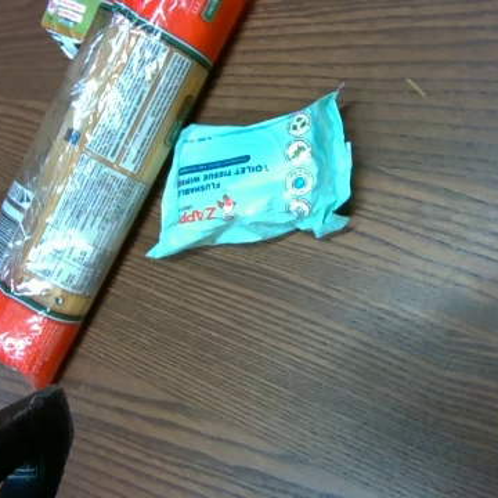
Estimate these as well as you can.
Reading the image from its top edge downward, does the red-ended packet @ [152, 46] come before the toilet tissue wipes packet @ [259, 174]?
Yes.
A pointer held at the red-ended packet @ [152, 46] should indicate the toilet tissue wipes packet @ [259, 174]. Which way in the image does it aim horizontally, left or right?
Right.
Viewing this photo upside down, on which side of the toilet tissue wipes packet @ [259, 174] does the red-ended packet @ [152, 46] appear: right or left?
Right.
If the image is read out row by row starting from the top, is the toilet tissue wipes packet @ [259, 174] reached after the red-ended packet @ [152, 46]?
Yes.
